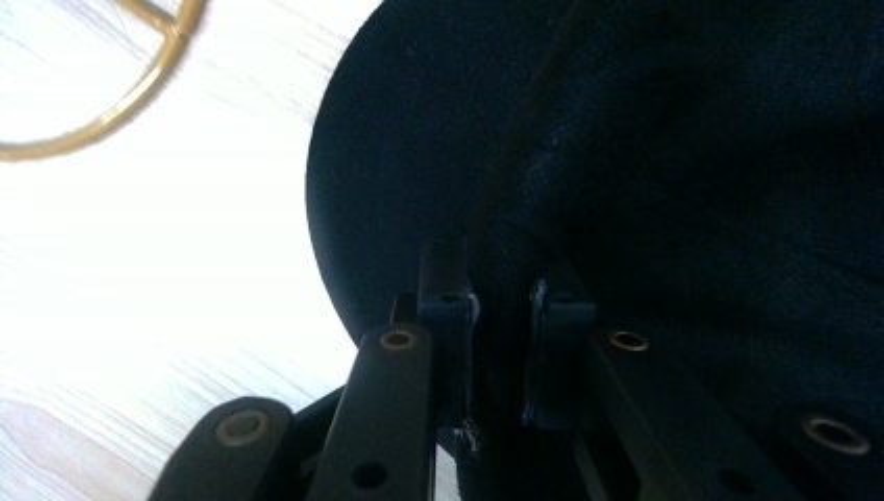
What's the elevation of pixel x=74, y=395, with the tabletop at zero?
0.0 cm.
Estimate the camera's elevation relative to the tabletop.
14.5 cm.
